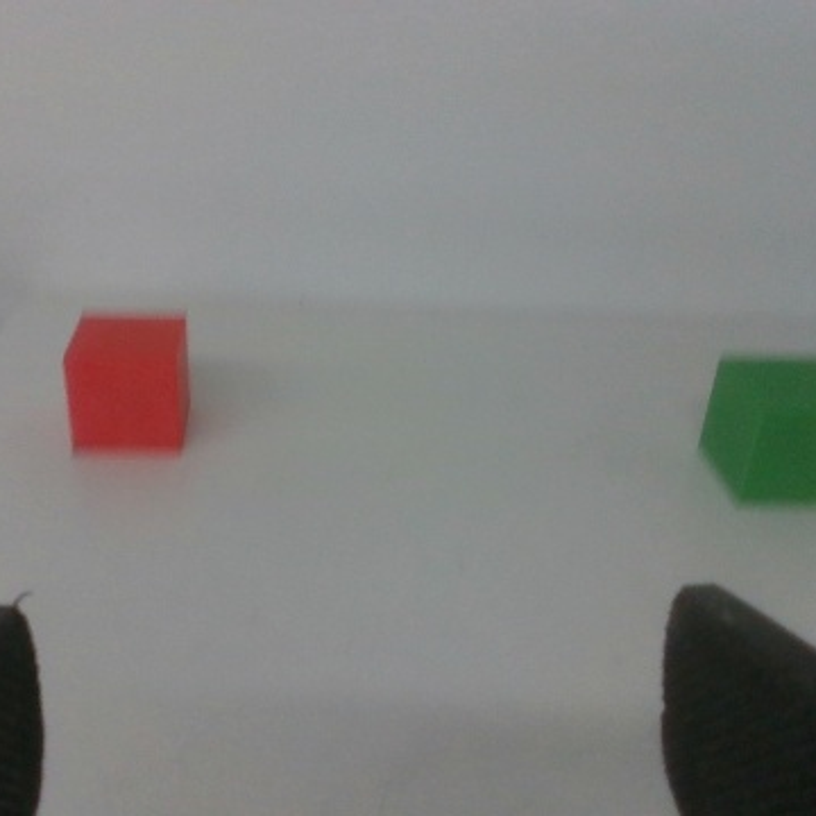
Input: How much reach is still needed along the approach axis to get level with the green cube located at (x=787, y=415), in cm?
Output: 31.4 cm
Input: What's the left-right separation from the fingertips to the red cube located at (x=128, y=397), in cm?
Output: left 9.1 cm
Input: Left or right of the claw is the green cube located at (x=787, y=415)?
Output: right
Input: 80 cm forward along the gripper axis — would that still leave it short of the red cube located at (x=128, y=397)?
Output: no
